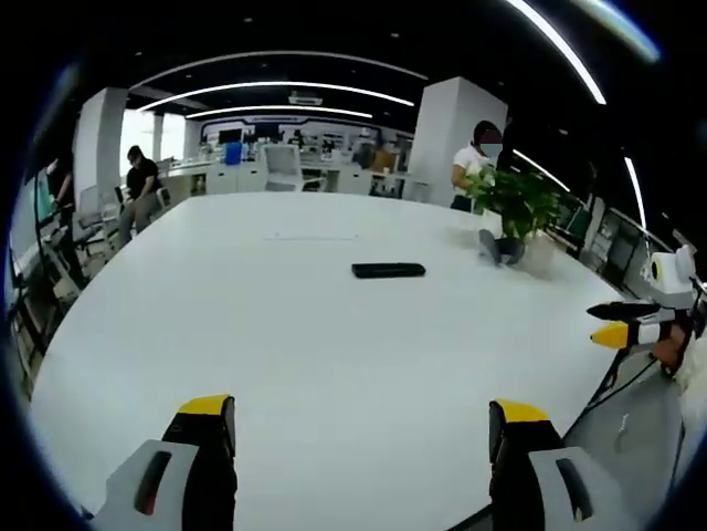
1. What depth would a depth sensor at the camera report for the spot at (428, 146)? Give it in m.
About 2.671 m.
2. What is the depth value of the spot at (390, 204)? Give it in m.
Depth: 1.012 m.
3. I'd like the distance from the camera to the spot at (319, 362). Give it in m.
Around 0.250 m.
4. For the log: distance between the spot at (436, 208) and the spot at (428, 146)? Give it in m.
Looks like 2.149 m.
5. Which is the more distant of the spot at (187, 334) and the spot at (436, 208)?
It would be the spot at (436, 208).
6. What distance separates the spot at (439, 308) from the camera? Give it in m.
The depth is 0.377 m.
7. How far away from the viewer does the spot at (372, 389) sit? Give it in m.
The depth is 0.229 m.
8. Checking: how far is the spot at (372, 389) from the spot at (439, 308)? Give it in m.
Best guess: 0.200 m.
